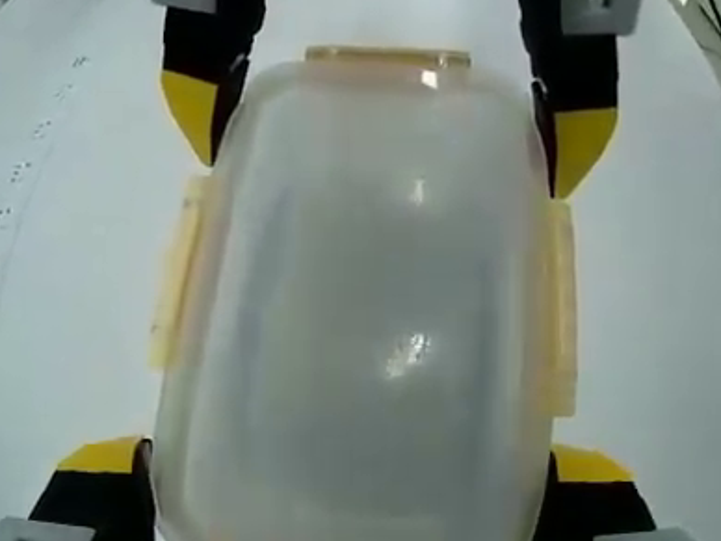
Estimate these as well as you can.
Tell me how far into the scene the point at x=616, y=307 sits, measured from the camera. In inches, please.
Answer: 6.5 in.
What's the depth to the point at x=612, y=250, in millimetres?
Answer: 173 mm.
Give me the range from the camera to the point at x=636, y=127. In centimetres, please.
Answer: 19.7 cm.
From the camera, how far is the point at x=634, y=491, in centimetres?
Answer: 6.6 cm.
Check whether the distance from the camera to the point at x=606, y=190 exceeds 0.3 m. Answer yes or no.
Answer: No.
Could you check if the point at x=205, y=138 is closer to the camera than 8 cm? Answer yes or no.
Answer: No.
